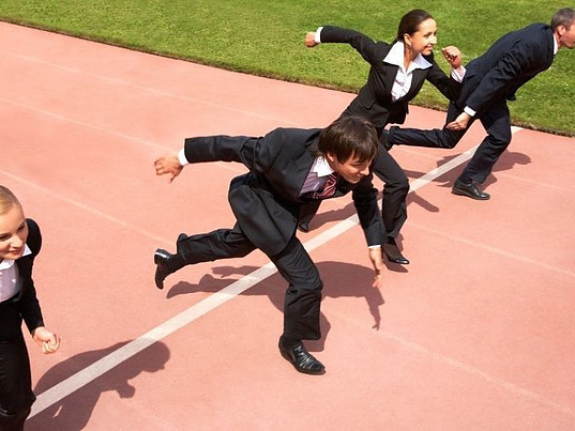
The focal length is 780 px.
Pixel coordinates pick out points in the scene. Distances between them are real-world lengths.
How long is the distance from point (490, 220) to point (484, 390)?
2683mm

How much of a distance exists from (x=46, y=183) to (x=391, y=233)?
3749 mm

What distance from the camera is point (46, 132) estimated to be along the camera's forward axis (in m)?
9.59

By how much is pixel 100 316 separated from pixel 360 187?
2.20 metres

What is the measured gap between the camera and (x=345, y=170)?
183 inches

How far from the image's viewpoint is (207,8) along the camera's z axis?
15943mm

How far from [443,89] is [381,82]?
1.11 m

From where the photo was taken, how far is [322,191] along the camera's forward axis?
16.3ft

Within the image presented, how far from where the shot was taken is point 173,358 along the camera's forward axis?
17.5ft

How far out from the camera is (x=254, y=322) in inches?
226

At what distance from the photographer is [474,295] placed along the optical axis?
6.17m

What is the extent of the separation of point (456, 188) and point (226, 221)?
2440 mm

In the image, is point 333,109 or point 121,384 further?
point 333,109

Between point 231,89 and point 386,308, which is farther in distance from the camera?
point 231,89

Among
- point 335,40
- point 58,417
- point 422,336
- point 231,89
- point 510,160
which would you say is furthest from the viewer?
point 231,89

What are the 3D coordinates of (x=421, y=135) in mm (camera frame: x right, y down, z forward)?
(1374, -825, 7967)

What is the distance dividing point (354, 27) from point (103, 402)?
11009 millimetres

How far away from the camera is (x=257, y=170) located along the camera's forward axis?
4906 mm

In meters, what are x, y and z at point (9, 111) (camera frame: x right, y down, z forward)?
(-3.70, -1.38, 10.30)

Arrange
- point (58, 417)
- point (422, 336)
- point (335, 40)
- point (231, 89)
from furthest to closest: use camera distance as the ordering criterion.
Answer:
point (231, 89) → point (335, 40) → point (422, 336) → point (58, 417)

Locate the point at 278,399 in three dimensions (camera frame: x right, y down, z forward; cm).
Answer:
(-5, 118, 495)

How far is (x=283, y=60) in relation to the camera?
41.6ft

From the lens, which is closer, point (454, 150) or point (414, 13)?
point (414, 13)
